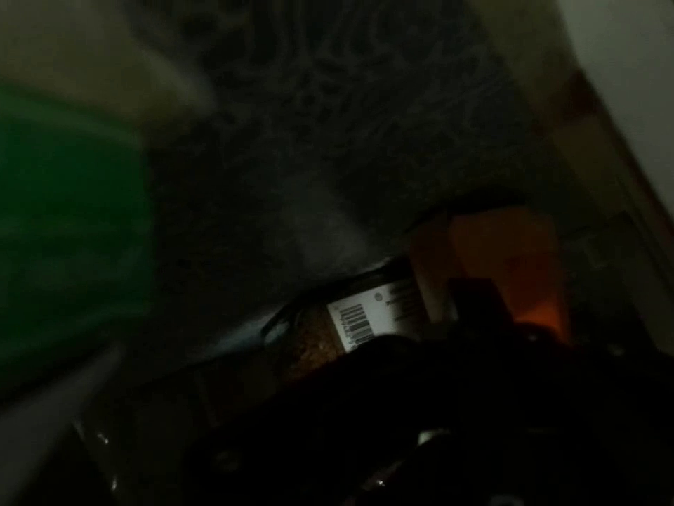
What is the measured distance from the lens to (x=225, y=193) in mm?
103

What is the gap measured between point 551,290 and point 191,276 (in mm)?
113

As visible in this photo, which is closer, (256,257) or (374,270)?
(256,257)

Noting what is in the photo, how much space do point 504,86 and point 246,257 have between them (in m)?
0.080

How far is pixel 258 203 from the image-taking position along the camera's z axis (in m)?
0.114

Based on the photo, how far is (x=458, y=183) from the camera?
0.160 meters

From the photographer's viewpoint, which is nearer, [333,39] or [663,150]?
[333,39]

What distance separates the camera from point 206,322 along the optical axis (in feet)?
0.646

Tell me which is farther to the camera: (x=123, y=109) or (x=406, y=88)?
(x=406, y=88)

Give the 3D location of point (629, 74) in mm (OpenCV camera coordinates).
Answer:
(65, -40, 110)

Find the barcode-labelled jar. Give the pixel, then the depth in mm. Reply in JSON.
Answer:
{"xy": [375, 313], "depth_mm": 228}

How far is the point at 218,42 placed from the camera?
6.4 centimetres

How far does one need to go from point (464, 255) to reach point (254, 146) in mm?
96

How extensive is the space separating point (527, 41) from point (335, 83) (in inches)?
1.59

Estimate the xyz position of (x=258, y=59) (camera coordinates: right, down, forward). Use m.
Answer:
(-0.010, -0.026, 0.070)

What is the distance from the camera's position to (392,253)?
21.7 centimetres

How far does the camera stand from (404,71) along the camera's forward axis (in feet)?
0.288

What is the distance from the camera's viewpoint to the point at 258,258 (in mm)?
151
